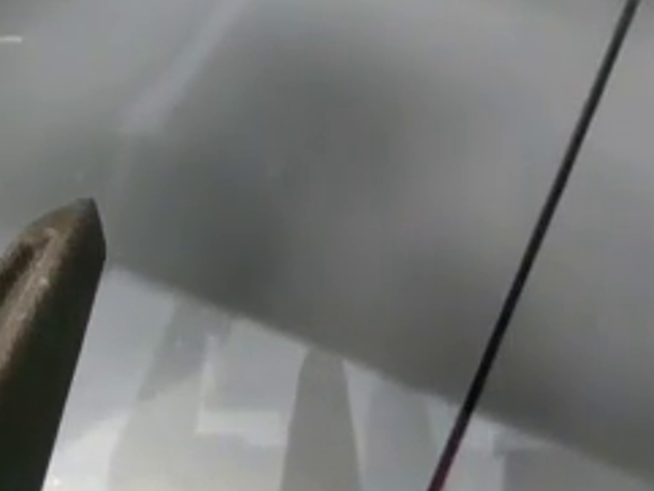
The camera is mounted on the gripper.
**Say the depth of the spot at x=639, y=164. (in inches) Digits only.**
10.9

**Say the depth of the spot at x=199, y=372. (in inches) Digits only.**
9.9

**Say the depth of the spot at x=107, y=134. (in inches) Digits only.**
11.9

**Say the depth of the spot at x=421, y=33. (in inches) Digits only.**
12.3

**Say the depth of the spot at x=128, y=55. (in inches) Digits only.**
12.6

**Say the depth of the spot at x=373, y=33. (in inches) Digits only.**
12.4

